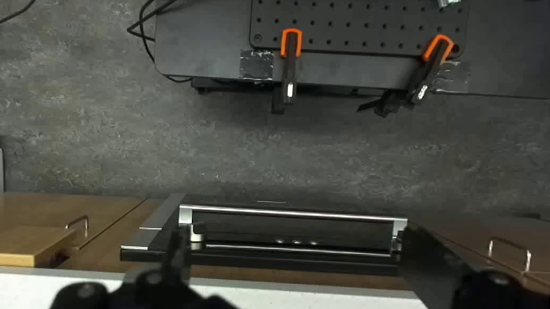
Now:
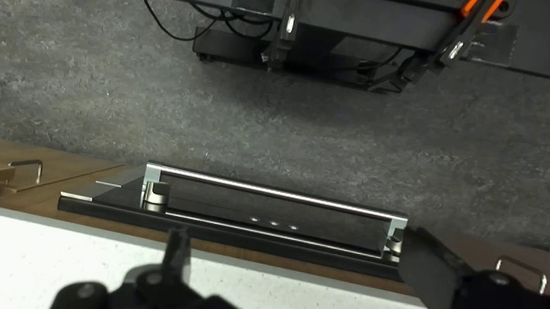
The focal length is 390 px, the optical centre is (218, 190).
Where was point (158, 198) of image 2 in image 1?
[198, 237]
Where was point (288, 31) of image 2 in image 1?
[289, 95]
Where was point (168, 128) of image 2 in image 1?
[179, 158]
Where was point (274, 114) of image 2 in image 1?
[273, 131]
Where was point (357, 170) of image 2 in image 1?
[356, 170]
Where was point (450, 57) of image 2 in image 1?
[419, 98]
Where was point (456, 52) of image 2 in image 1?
[423, 93]
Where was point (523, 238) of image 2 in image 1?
[515, 208]
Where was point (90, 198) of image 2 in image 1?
[146, 247]
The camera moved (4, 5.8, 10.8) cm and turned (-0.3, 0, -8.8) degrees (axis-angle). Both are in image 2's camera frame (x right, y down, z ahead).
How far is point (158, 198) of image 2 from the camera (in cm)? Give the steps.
In image 1: (198, 237)
Lens distortion: small
Without the rotation = (198, 237) rotated by (0.3, 0, 8.8) degrees = (191, 231)
Parallax in x = 191 - 158 = 33 px
Pixels from centre = 191 - 218 = -27 px
Depth = (focal length · move right - pixels from centre · move ahead) / parallax = (390 · 4 - (-27) · 10.8) / 33 = (1560 - (-291.6)) / 33 = 1851.6 / 33 = 56.1 cm
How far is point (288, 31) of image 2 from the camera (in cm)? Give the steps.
In image 1: (289, 95)
Lens distortion: small
Without the rotation = (289, 95) rotated by (0.3, 0, 8.8) degrees = (303, 105)
Parallax in y = 105 - 31 = 74 px
Pixels from centre = 105 - 190 = -85 px
Depth = (focal length · move down - pixels from centre · move ahead) / parallax = (390 · 5.8 - (-85) · 10.8) / 74 = (2262 - (-918)) / 74 = 3180 / 74 = 43.0 cm
